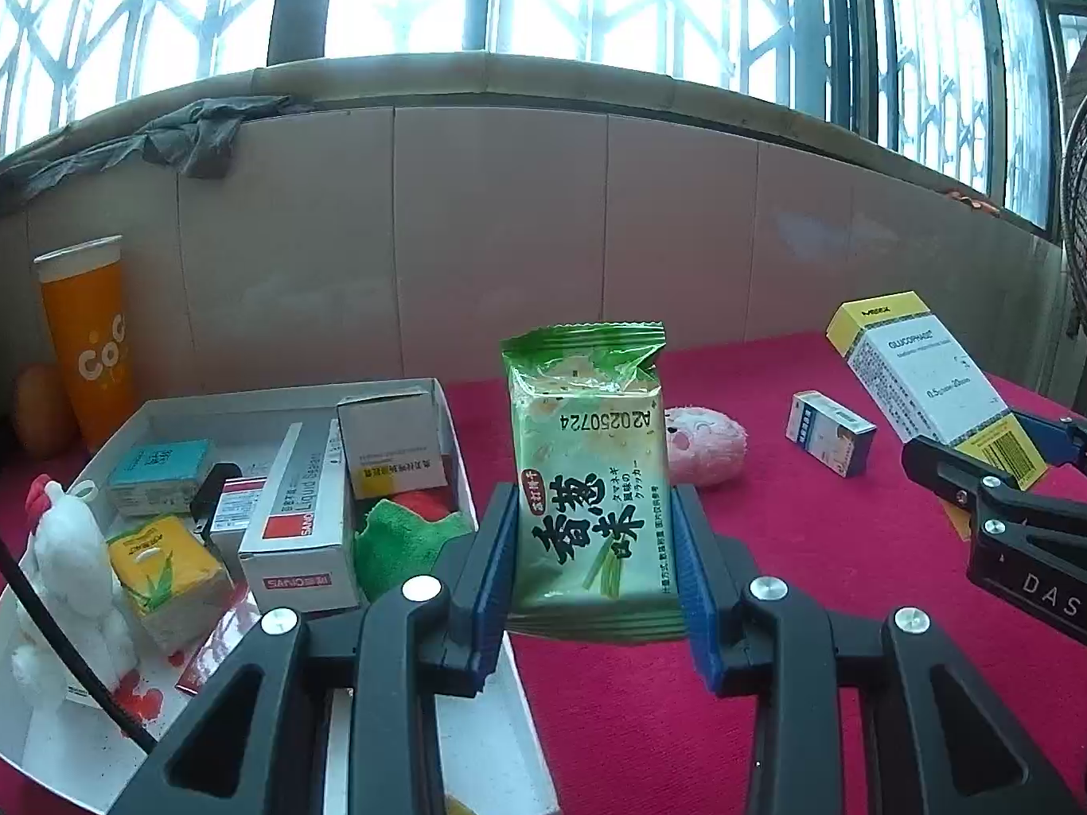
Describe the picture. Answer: A gripper holds up a green snack packet over a red-covered table with a white tray of small boxes and toys, while another gripper at the right holds a yellow-and-white medicine box.
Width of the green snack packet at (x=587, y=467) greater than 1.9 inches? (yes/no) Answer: no
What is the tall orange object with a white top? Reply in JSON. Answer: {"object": "CoCo drink cup"}
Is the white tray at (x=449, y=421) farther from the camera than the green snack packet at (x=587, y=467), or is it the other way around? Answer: the white tray
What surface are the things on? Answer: A red cloth-covered table
